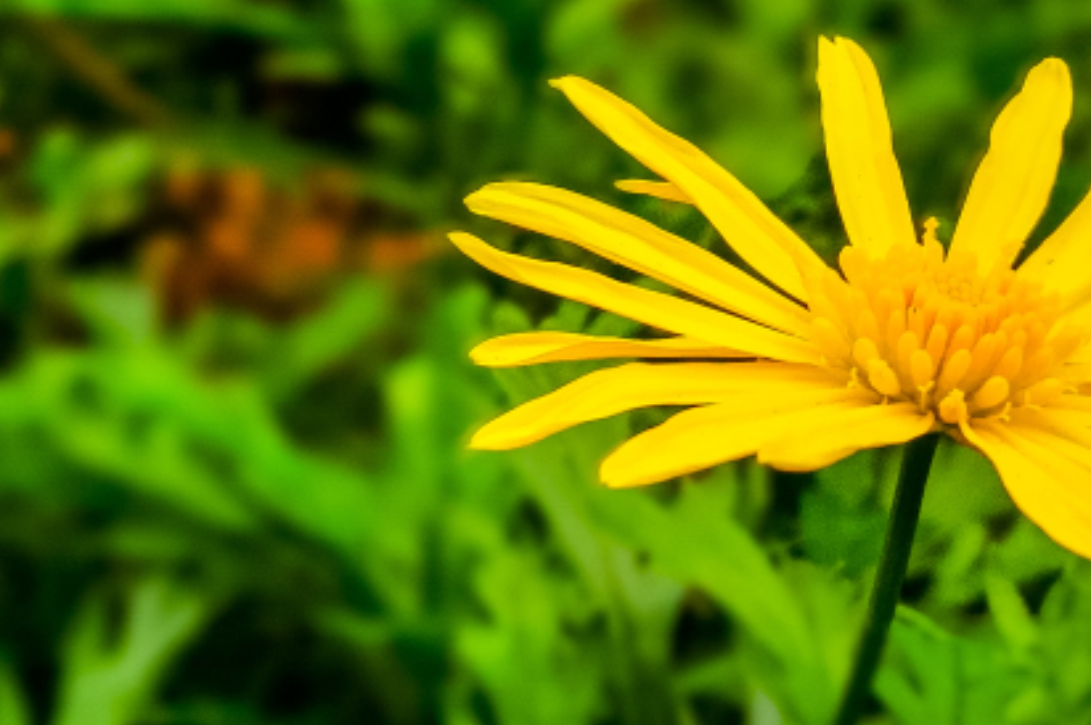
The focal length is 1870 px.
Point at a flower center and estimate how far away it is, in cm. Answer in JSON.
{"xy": [944, 332], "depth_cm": 9.0}
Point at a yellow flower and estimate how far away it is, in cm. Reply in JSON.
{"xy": [973, 332], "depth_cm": 9.0}
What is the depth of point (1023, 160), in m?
0.101
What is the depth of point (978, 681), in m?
0.126
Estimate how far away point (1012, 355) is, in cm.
9.1
